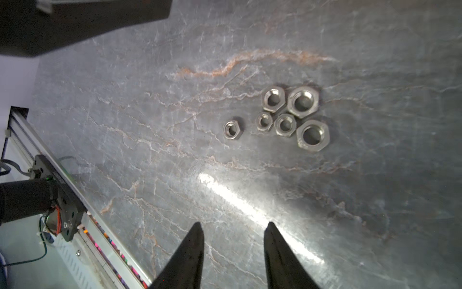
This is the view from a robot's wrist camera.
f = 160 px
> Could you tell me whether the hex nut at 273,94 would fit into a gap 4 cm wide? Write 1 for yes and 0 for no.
1
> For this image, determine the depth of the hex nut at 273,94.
153 mm
